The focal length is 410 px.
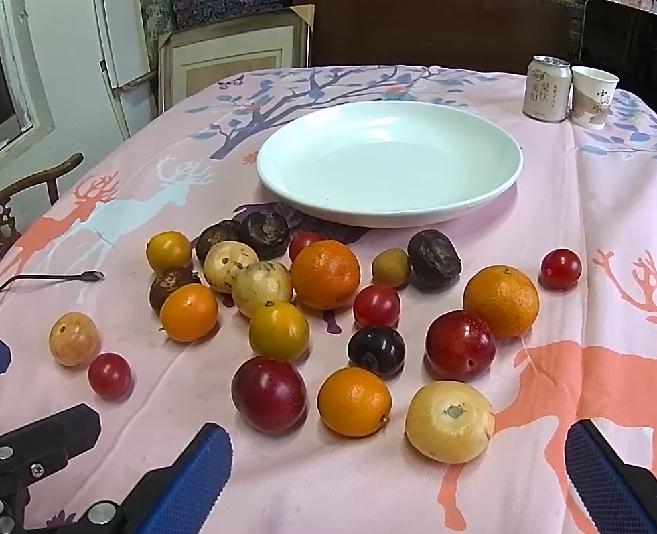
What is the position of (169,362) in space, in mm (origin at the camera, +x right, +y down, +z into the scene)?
(-109, 61, 261)

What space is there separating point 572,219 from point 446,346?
0.21 meters

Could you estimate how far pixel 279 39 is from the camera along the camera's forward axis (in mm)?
1262

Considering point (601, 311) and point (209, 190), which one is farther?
point (209, 190)

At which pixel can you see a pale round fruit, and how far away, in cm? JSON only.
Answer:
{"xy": [450, 420], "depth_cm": 17.5}

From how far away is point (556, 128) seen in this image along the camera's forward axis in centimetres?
48.7

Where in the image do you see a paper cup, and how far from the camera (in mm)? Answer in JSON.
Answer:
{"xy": [594, 97], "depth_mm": 456}

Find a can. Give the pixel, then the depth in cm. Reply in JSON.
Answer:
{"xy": [547, 88], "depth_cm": 47.6}

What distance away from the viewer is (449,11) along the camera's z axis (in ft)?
3.52

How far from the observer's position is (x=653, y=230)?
0.950 feet

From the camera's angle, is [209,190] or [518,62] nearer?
[209,190]

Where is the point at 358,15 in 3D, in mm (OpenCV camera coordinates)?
(62, -829, 1174)

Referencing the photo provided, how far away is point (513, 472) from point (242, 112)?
608mm

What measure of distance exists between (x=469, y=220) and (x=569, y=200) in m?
0.12

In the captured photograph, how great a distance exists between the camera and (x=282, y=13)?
4.029 ft

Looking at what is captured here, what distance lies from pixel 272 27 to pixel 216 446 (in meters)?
1.45

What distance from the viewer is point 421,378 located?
22.7cm

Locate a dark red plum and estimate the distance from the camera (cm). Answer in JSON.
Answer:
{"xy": [269, 393], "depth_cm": 19.8}

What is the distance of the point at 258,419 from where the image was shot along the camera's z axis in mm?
200

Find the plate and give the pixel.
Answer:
(278, 174)

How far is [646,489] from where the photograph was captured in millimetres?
57

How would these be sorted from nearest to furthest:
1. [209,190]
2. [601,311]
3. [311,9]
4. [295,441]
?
1. [295,441]
2. [601,311]
3. [209,190]
4. [311,9]
